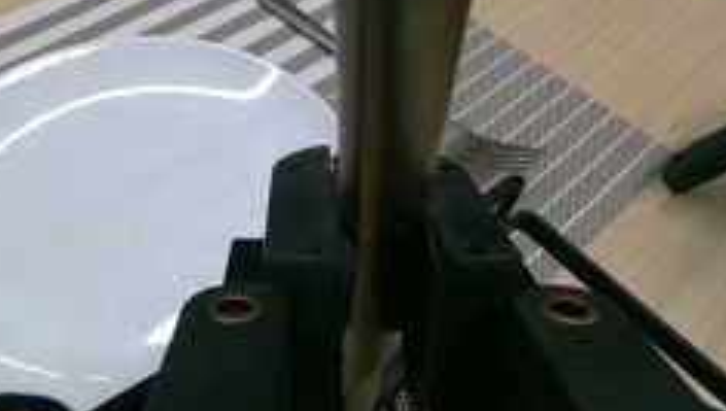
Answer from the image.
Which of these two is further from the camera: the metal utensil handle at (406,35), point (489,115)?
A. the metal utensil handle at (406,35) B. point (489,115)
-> B. point (489,115)
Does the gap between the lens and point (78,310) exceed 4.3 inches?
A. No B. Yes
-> B. Yes
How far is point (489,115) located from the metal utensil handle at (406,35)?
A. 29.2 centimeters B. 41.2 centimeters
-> A. 29.2 centimeters
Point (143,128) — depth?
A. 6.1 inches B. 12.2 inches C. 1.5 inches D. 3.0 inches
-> B. 12.2 inches
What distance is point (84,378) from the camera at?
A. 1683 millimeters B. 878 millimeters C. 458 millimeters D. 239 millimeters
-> D. 239 millimeters
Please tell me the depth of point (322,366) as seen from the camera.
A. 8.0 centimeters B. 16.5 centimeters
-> A. 8.0 centimeters
